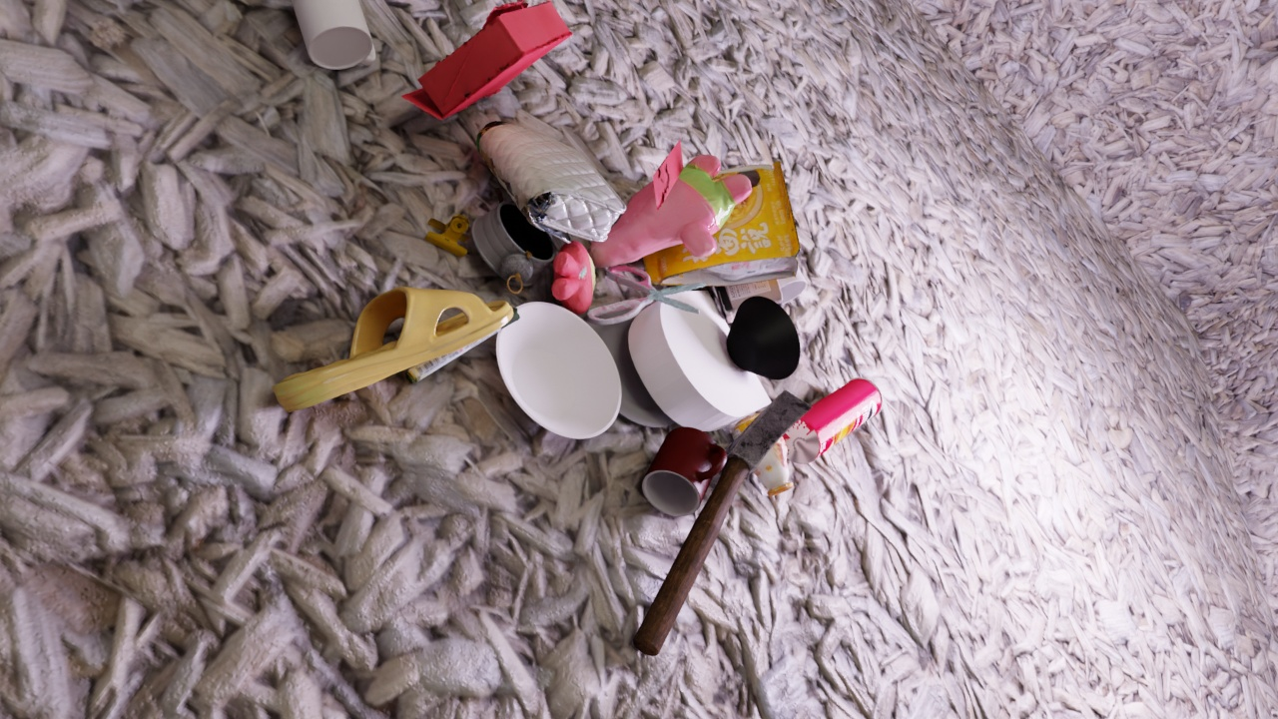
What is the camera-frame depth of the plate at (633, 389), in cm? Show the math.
Edge pixels: (621, 300), (643, 426)
True size parallel to the image plane: about 16.5 cm
Size in pixels = sqrt((643 - 621)^2 + (426 - 300)^2) = 128 px
Focal length: about 920 px
Depth = focal length * true size / size in pixels = 920 * 16.5 / 128 = 118.6 cm
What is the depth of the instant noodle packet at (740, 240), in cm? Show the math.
Edge pixels: (643, 260), (797, 260)
True size parallel to the image plane: about 22.3 cm
Size in pixels = 797 - 643 = 154 px
Depth = focal length * true size / size in pixels = 920 * 22.3 / 154 = 133.2 cm
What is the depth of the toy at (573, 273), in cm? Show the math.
Edge pixels: (578, 241), (572, 312)
True size parallel to the image plane: about 8.7 cm
Size in pixels = sqrt((578 - 572)^2 + (312 - 241)^2) = 71 px
Depth = focal length * true size / size in pixels = 920 * 8.7 / 71 = 112.7 cm
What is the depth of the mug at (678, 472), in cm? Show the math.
Edge pixels: (706, 432), (660, 512)
True size parallel to the image plane: about 11.0 cm
Size in pixels = sqrt((706 - 660)^2 + (512 - 432)^2) = 92 px
Depth = focal length * true size / size in pixels = 920 * 11.0 / 92 = 110.0 cm
